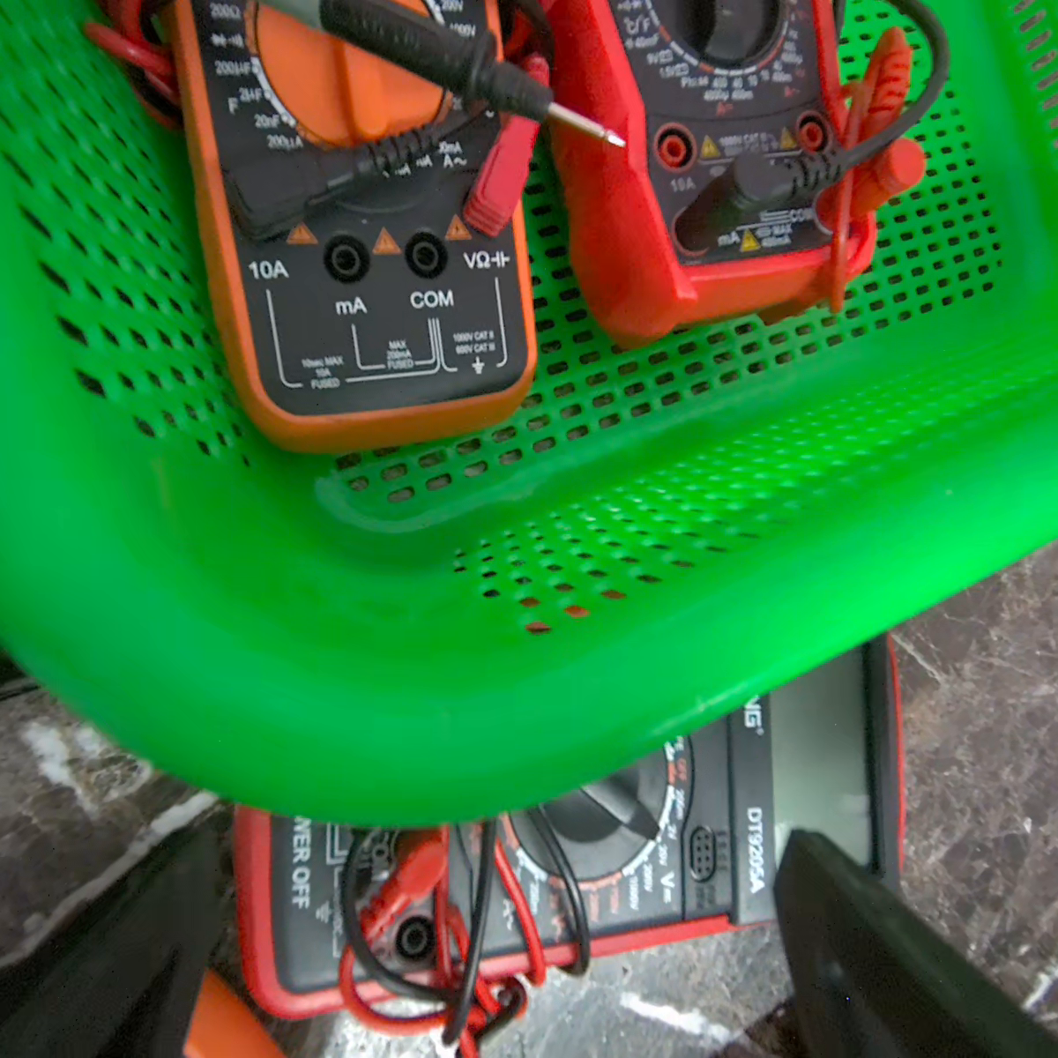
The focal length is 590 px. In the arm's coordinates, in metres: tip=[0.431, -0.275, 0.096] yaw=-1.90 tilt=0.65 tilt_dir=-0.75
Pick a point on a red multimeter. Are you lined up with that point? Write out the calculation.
Red multimeter: pixel (750, 866)
Where the gripper would land if it went straight down: (416, 749)
Error right in the picture ≈ 0.084 m
Error up in the picture ≈ -0.027 m
Picture right, in the arm's axes = (cos(yaw), sin(yaw)) = (cos(-1.90), sin(-1.90)) = (-0.323, -0.946)
Picture up, in the arm's axes = (-sin(yaw), cos(yaw)) = (0.946, -0.323)
Move = error right × picture right + error up × picture up = 0.084 × (-0.323, -0.946) + (-0.027) × (0.946, -0.323) = (-0.053, -0.071) m
Target = tip + move = (0.431, -0.275) + (-0.053, -0.071) = (0.378, -0.346) m
Distance to move = √((-0.053)² + (-0.071)²) = 0.089 m
Lined up (within 0.02 m)? 0.089 ≥ 0.02, so no
